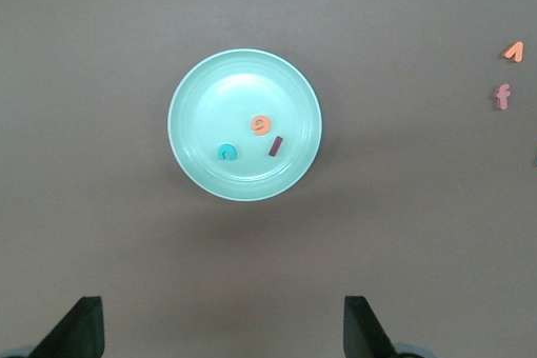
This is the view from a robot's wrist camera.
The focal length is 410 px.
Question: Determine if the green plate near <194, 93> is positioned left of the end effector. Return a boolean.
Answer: true

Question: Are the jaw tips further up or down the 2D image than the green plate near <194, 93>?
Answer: down

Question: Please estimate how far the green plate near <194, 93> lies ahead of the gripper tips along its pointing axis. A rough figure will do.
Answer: approx. 0.38 meters

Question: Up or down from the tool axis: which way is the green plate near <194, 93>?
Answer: up

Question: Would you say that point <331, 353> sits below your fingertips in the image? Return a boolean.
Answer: true

